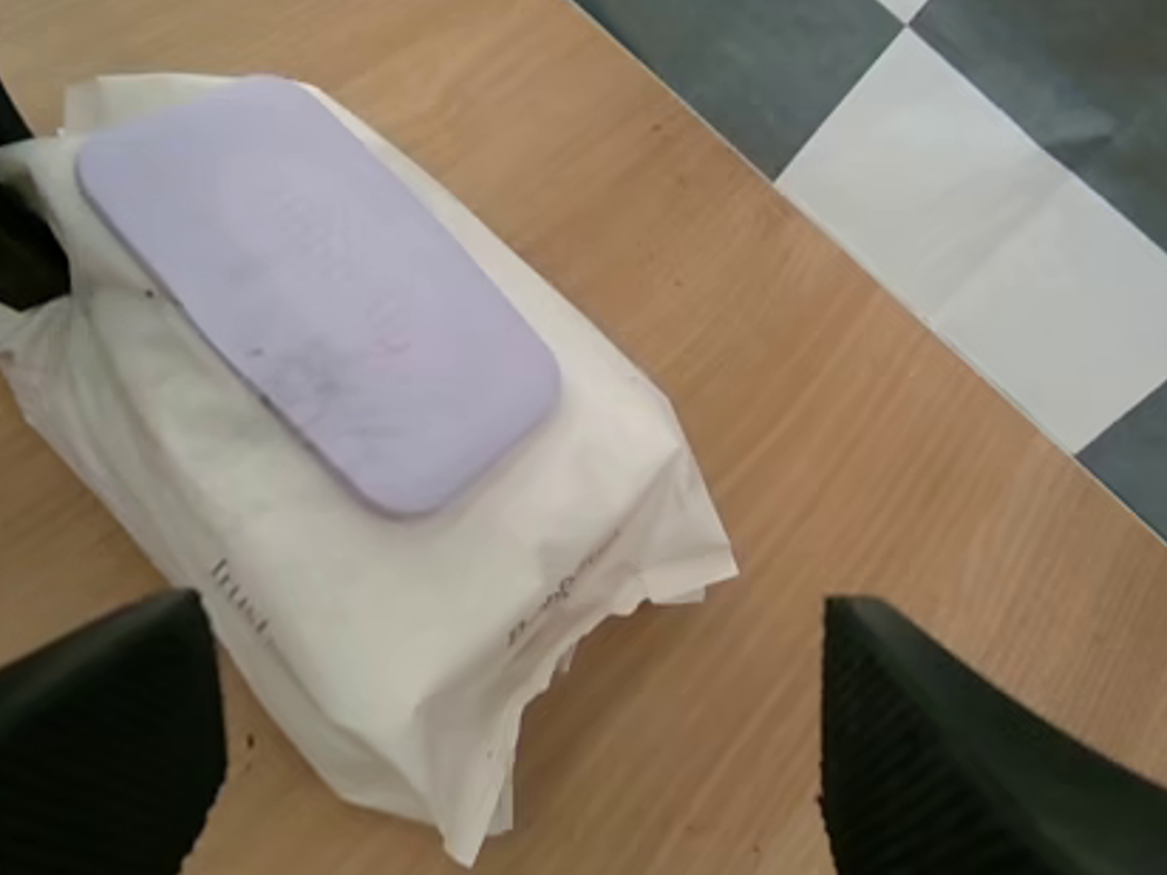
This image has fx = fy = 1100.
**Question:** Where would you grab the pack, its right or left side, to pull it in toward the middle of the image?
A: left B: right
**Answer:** B

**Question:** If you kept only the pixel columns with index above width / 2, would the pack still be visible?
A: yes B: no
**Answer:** B

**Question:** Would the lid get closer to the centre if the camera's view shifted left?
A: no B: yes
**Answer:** B

